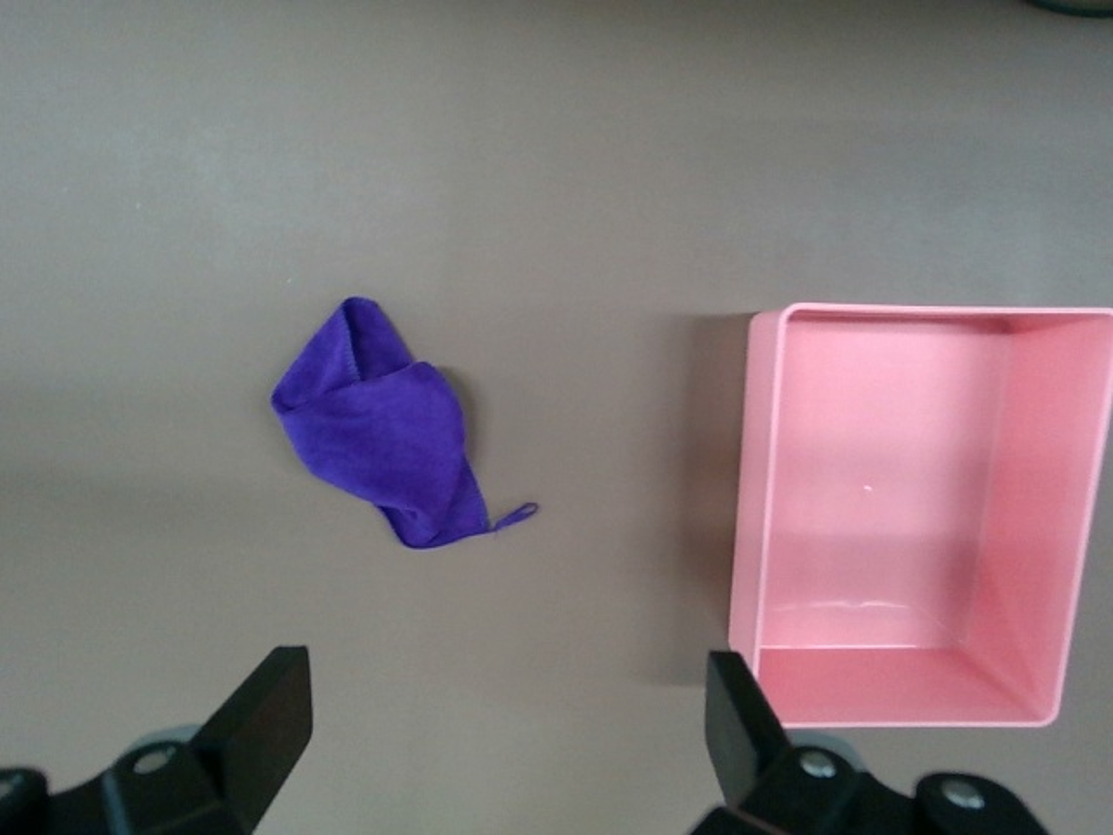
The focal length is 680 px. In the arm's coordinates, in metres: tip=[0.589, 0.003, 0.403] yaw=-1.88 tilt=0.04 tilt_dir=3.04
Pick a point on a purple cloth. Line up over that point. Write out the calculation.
Purple cloth: pixel (373, 418)
Spot straight below the gripper: (538, 415)
Offset right in the image ≈ -0.129 m
Offset up in the image ≈ 0.005 m
Image right, in the arm's axes = (cos(yaw), sin(yaw)) = (cos(-1.88), sin(-1.88)) = (-0.304, -0.953)
Image up, in the arm's axes = (-sin(yaw), cos(yaw)) = (0.953, -0.304)
Move = offset right × image right + offset up × image up = -0.129 × (-0.304, -0.953) + 0.005 × (0.953, -0.304) = (0.044, 0.121) m
New position = tip + move = (0.589, 0.003) + (0.044, 0.121) = (0.633, 0.124) m
Length of the move = √(0.044² + 0.121²) = 0.129 m
Lined up before the move (within 0.02 m)? 0.129 ≥ 0.02, so no
